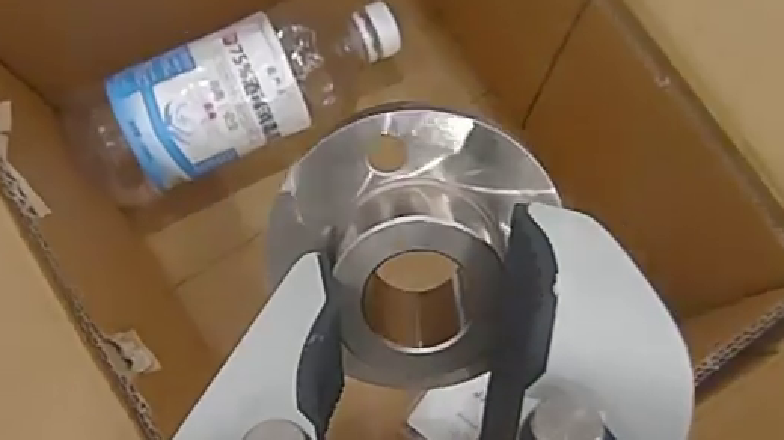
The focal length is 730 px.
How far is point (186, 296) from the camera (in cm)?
40.6
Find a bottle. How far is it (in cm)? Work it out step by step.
Pixel: (208, 101)
Endpoints: (212, 33), (261, 147)
Apparent size = √((261 - 212)² + (147 - 33)²) = 124 px
Actual size ≈ 6.2 cm
Depth = focal length · actual size / apparent size = 730 · 6.2 / 124 = 36.5 cm
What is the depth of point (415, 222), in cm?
12.7
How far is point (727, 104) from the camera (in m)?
0.26
